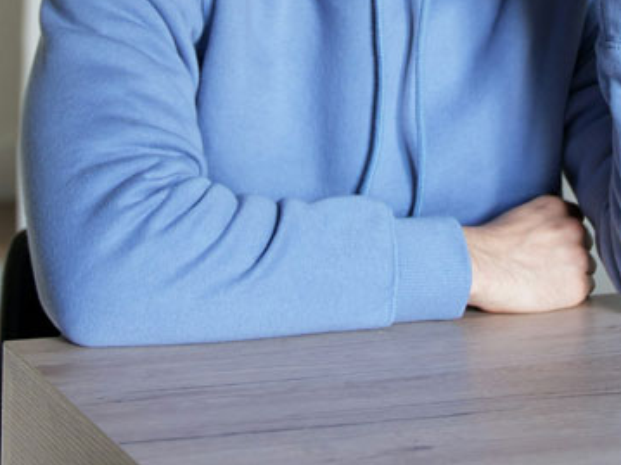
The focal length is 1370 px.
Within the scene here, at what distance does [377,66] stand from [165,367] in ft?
1.47

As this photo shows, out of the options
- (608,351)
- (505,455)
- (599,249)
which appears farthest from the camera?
(599,249)

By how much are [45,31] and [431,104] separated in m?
0.37

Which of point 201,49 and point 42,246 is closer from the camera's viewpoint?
point 42,246

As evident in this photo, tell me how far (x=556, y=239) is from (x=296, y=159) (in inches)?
10.1

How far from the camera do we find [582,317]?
112cm

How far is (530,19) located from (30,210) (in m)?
0.53

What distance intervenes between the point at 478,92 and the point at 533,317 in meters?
0.29

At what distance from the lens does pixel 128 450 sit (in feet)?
2.43

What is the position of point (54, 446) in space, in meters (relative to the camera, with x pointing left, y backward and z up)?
(0.16, -0.86, -0.13)

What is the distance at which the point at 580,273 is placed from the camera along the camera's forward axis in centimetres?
117

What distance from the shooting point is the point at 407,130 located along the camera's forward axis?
1301 millimetres

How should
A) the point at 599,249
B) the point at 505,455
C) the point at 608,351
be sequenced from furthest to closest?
1. the point at 599,249
2. the point at 608,351
3. the point at 505,455

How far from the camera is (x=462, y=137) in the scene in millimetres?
1309

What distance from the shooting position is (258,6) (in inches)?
49.2

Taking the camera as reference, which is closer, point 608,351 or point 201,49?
point 608,351

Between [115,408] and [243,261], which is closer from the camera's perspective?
[115,408]

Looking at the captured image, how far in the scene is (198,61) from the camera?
1.26 metres

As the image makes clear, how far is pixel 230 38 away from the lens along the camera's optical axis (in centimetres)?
123

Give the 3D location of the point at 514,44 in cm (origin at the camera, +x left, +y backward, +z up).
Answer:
(-20, -132, 18)

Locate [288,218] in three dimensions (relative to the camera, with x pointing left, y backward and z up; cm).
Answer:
(2, -107, 1)

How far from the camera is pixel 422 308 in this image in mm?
1072

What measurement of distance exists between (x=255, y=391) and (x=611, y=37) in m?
0.47
